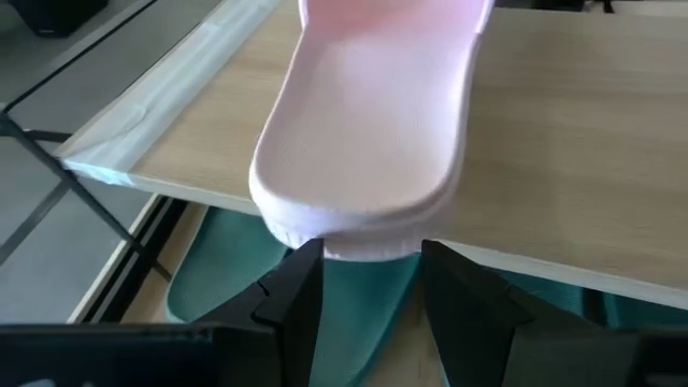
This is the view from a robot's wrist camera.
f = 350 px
- need distance the spot at column 502, row 138 to the spot at column 133, row 36
(A) 119.6 inches
(B) 549.5 inches
(C) 256.3 inches
- (A)
- What is the range offset of the spot at column 398, row 61 behind the spot at column 504, row 203?
(A) 2.8 inches
(B) 1.1 inches
(C) 1.8 inches
(D) 4.6 inches
- (B)
- What's the range from the camera to the spot at column 440, row 192?
(A) 9.3 inches
(B) 4.5 inches
- (B)
- Which is the closer of the two, the spot at column 249, row 84 or the spot at column 26, row 105?
(A) the spot at column 26, row 105
(B) the spot at column 249, row 84
- (B)
- The spot at column 133, row 36 and the spot at column 502, row 138: which is further from the camera?
(A) the spot at column 133, row 36
(B) the spot at column 502, row 138
- (A)
- Judging from the image, how far is the spot at column 398, row 61 from the spot at column 26, row 105?
(A) 28.1 inches
(B) 106.2 inches
(C) 54.6 inches
- (B)
